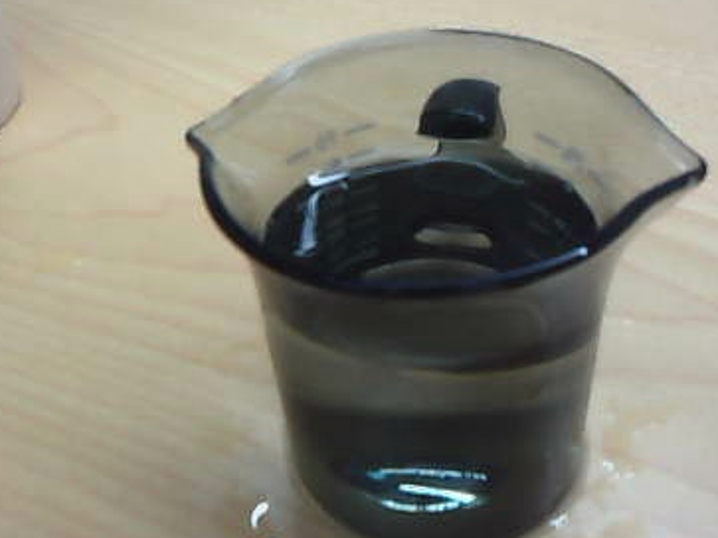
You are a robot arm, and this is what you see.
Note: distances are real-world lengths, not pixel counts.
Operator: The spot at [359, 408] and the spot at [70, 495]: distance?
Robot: roughly 60 millimeters
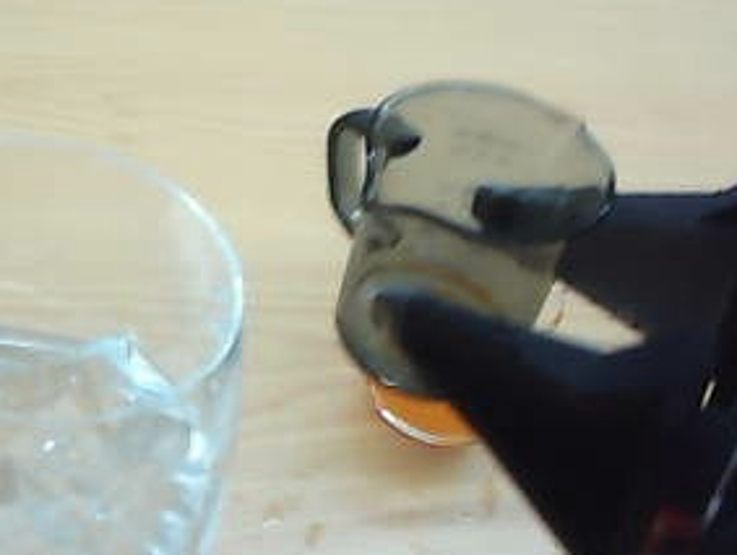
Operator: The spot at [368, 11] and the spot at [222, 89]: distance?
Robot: roughly 142 millimeters
